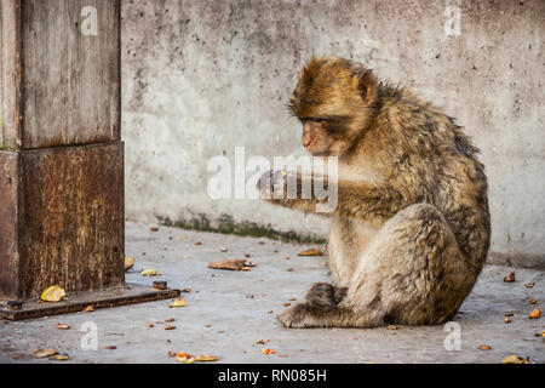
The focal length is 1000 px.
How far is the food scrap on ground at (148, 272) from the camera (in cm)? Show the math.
Opposite edges: (140, 272), (158, 272)
Physical size ≈ 11.9 cm
Apparent size = 158 - 140 = 18 px
Distance from the camera = focal length * physical size / apparent size = 1000 * 11.9 / 18 = 661.1 cm
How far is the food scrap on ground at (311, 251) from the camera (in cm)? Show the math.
Opposite edges: (297, 253), (322, 253)
Physical size ≈ 19.2 cm
Apparent size = 322 - 297 = 25 px
Distance from the camera = focal length * physical size / apparent size = 1000 * 19.2 / 25 = 768.0 cm
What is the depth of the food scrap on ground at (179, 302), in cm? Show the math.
Opposite edges: (170, 304), (186, 304)
Physical size ≈ 9.8 cm
Apparent size = 186 - 170 = 16 px
Distance from the camera = focal length * physical size / apparent size = 1000 * 9.8 / 16 = 612.5 cm
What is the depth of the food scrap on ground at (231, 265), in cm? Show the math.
Opposite edges: (207, 265), (255, 265)
Physical size ≈ 34.2 cm
Apparent size = 255 - 207 = 48 px
Distance from the camera = focal length * physical size / apparent size = 1000 * 34.2 / 48 = 712.5 cm
